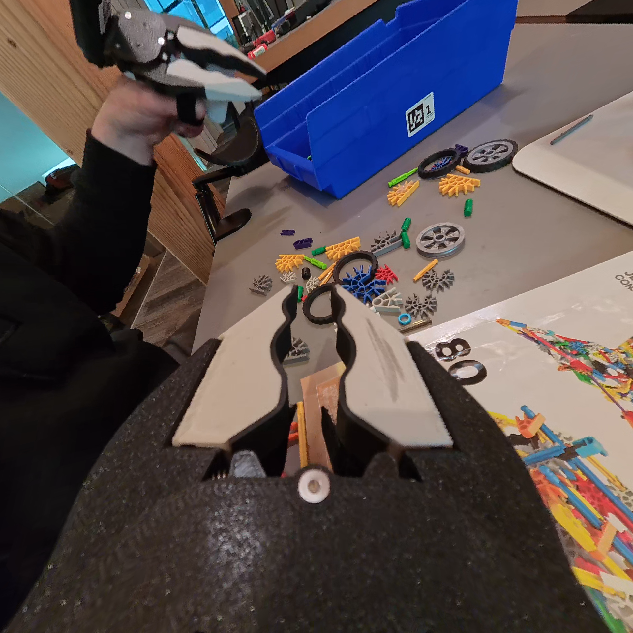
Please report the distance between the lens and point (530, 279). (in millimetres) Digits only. 179
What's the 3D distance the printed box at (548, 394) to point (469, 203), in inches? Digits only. 6.9
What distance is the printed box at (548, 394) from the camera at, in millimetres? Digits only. 134
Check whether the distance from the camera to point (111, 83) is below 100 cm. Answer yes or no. Yes
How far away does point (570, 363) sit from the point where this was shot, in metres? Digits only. 0.138
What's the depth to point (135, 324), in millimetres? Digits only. 2016
